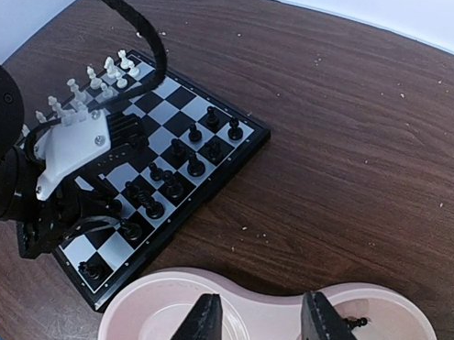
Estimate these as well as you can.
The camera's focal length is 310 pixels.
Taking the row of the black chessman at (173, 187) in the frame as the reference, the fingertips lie below it.
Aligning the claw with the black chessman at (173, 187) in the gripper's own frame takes 8.9 centimeters to the left and 8.2 centimeters down.
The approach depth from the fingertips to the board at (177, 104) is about 31.7 centimeters.
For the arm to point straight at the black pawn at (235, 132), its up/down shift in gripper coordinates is 4.6 centimeters down.
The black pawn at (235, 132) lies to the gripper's left.
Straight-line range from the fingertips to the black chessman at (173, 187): 23.9 centimeters.
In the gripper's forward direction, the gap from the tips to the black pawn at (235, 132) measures 26.9 centimeters.
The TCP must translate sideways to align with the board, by 10.6 centimeters to the left.
